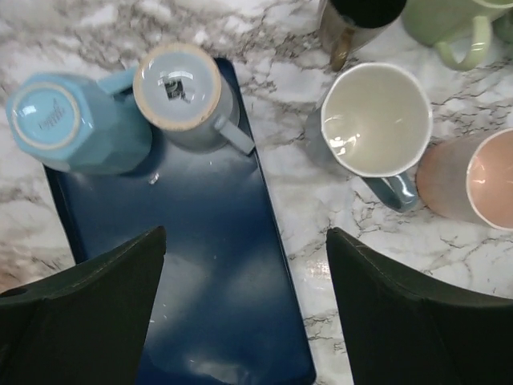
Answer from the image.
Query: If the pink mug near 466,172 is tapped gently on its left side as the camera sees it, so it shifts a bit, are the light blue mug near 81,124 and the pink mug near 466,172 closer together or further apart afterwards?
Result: further apart
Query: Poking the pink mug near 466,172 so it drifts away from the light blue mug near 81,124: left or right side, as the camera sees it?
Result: left
